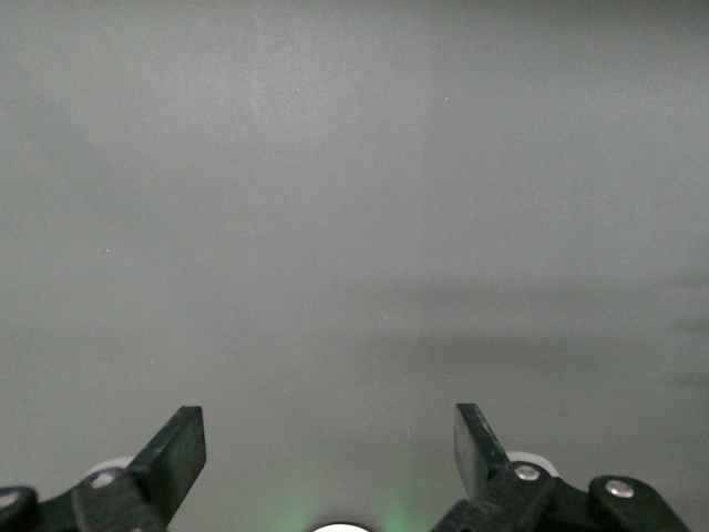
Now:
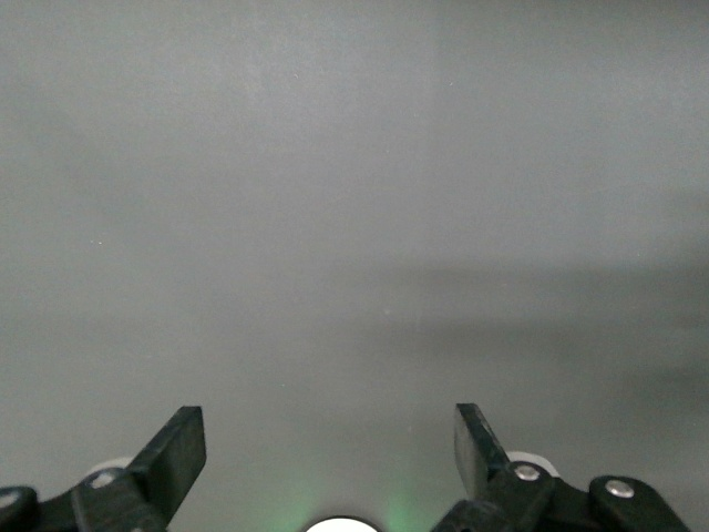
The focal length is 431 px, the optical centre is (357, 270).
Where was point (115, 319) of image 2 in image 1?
[121, 325]
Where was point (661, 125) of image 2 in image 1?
[646, 138]
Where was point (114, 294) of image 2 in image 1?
[120, 300]
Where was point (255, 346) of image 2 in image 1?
[257, 351]
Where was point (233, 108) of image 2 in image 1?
[238, 121]
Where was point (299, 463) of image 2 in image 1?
[299, 468]
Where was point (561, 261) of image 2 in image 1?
[553, 267]
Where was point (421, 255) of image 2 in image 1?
[418, 262]
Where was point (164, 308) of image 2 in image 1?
[168, 314]
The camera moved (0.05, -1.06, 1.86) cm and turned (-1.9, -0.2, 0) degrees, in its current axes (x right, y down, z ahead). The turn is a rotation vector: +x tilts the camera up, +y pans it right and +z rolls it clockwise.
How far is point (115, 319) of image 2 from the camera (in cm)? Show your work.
Same point in image 1: (121, 325)
Lens distortion: small
Without the rotation = (121, 325) rotated by (1.9, 0.2, 0) degrees = (124, 310)
Parallax in x = 124 - 115 = 9 px, too small to triangulate
Depth by eye ≈ 59.0 cm
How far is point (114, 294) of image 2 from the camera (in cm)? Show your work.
Same point in image 1: (120, 300)
Lens distortion: small
Without the rotation = (120, 300) rotated by (1.9, 0.2, 0) degrees = (122, 286)
Parallax in x = 122 - 114 = 8 px, too small to triangulate
Depth by eye ≈ 58.1 cm
